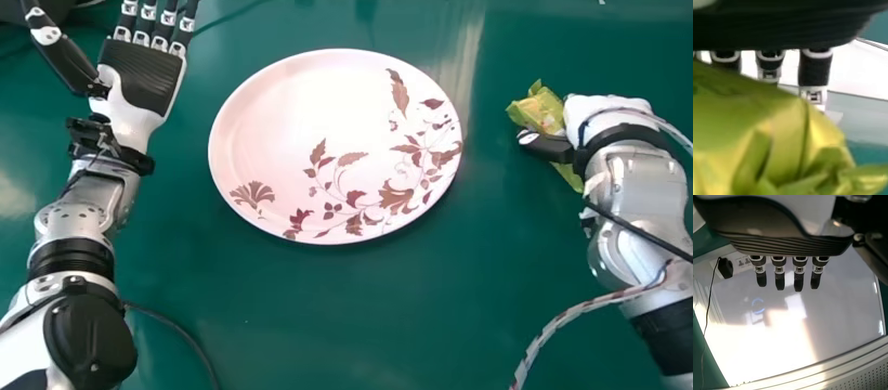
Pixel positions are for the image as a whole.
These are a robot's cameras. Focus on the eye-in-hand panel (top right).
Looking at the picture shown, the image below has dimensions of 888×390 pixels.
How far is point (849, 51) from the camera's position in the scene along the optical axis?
20.77 inches

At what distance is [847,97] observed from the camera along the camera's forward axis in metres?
0.492

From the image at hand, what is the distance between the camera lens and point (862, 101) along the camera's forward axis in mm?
489

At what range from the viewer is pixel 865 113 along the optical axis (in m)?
0.435

